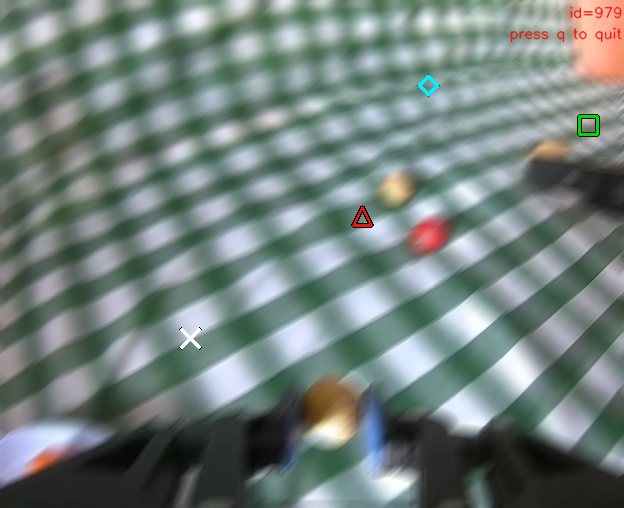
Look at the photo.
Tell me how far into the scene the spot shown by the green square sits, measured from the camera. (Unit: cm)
53.1 cm
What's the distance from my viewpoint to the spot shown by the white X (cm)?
28.0 cm
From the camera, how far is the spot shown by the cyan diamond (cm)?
53.4 cm
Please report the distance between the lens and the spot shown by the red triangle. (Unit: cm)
36.7 cm
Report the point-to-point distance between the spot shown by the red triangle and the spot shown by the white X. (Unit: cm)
18.6 cm
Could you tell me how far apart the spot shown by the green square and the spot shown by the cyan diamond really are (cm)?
28.7 cm
